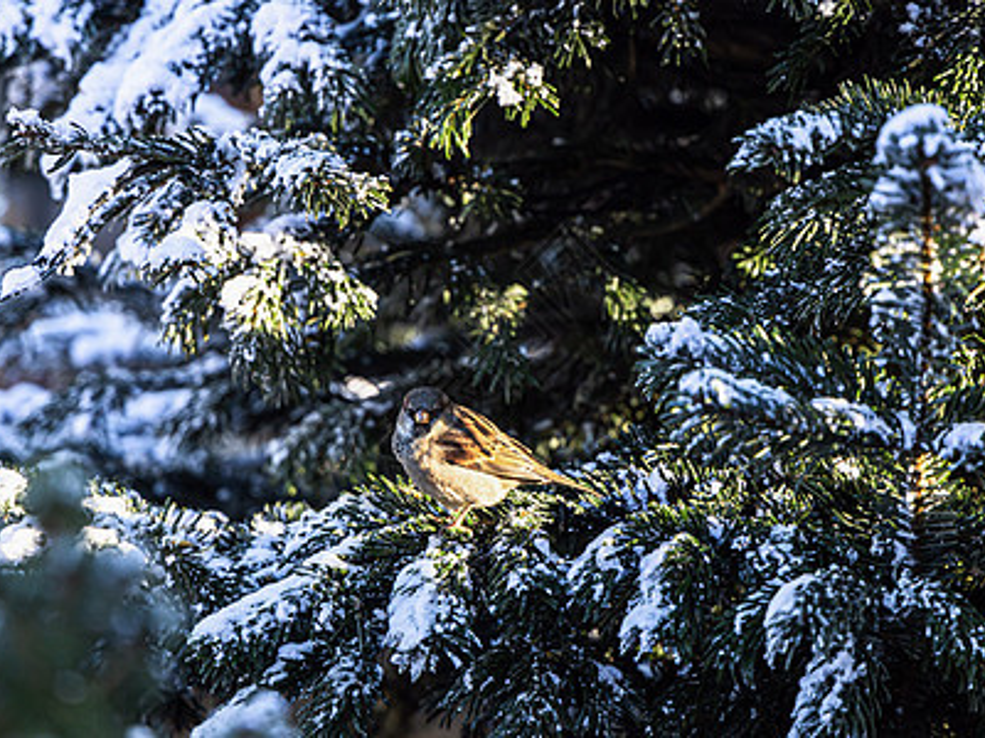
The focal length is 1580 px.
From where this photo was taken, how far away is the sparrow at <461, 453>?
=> The depth is 40.9 in.
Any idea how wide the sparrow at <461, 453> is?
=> I'd estimate 2.4 in.
